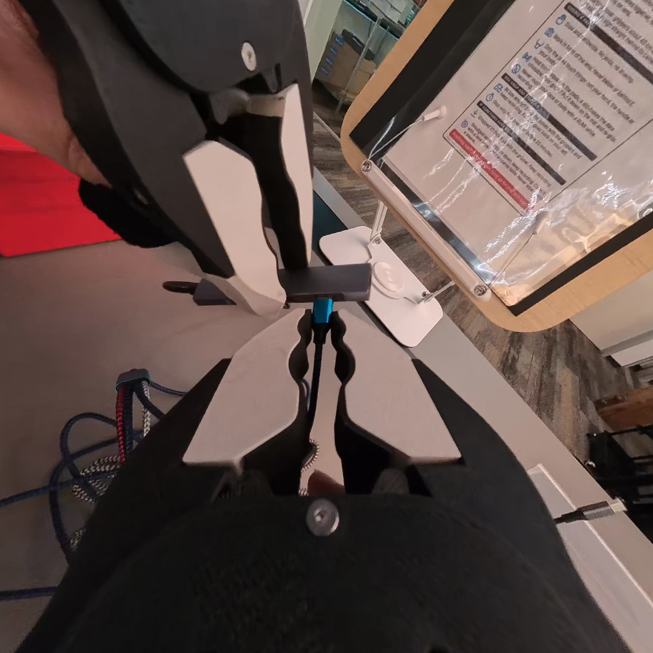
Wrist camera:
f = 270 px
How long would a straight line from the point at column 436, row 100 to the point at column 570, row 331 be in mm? 3833 mm
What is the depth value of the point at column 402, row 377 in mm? 87 mm
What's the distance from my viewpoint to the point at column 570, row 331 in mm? 3070 mm
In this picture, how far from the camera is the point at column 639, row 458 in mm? 1856 mm
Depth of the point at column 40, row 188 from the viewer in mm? 190 mm
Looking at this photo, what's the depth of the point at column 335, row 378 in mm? 316 mm
